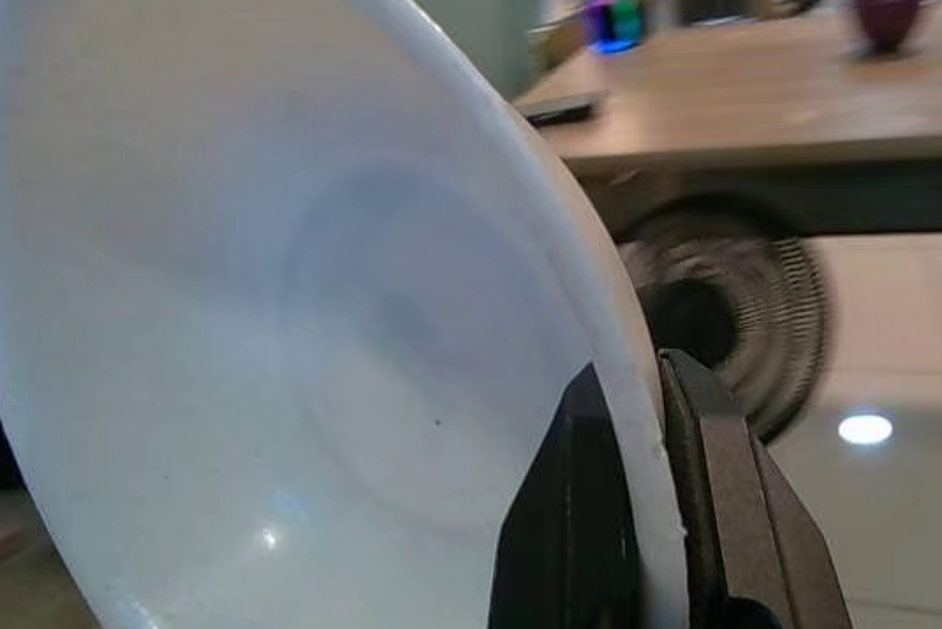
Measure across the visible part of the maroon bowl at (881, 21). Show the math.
True size ≈ 6.2 cm
Endpoints: (860, 21), (914, 21)
Size in the image = 914 - 860 = 54 px
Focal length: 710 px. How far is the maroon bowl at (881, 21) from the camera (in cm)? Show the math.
Distance from the camera = focal length * true size / size in the image = 710 * 6.2 / 54 = 81.5 cm
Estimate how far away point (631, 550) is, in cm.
6.7
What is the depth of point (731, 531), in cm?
6.7
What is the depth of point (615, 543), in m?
0.066
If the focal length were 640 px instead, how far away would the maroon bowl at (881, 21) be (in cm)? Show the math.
Distance from the camera = focal length * true size / size in the image = 640 * 6.2 / 54 = 73.5 cm
